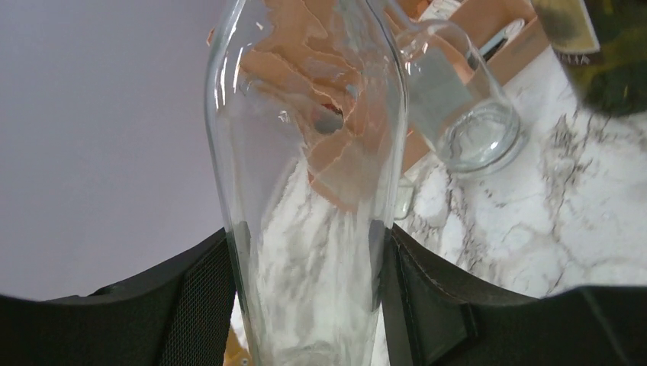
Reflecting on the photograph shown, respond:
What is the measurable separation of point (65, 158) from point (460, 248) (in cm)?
57.6

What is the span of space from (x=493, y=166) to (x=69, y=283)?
62.0 cm

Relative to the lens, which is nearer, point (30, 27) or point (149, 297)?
point (149, 297)

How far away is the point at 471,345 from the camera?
5.4 centimetres

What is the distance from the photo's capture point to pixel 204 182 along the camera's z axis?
2.094ft

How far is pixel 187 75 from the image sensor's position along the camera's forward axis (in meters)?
0.624

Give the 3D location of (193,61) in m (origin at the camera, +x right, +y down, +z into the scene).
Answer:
(-0.256, -0.242, 0.632)

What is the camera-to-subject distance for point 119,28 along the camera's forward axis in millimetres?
555

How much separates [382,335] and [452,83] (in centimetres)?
26.3

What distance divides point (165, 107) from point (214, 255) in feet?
1.917

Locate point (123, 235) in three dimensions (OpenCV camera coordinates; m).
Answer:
(-0.341, 0.081, 0.552)

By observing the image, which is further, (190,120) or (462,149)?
(190,120)

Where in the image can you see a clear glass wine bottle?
[305,191]

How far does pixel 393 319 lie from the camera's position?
10.5 centimetres

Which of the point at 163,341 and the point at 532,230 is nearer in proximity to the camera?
the point at 163,341

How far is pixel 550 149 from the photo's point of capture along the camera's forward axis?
320 millimetres

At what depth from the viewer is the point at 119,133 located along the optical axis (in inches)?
21.73

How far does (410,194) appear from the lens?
425 mm
